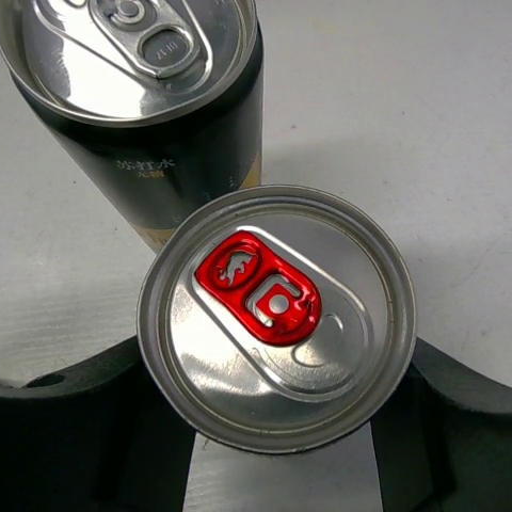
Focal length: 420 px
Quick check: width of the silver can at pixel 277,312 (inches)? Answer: approx. 2.3 inches
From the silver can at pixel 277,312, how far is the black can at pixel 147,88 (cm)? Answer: approx. 5.3 centimeters
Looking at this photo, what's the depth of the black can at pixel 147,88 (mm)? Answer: approx. 85 millimeters
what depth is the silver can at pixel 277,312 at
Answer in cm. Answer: approx. 8.6 centimeters
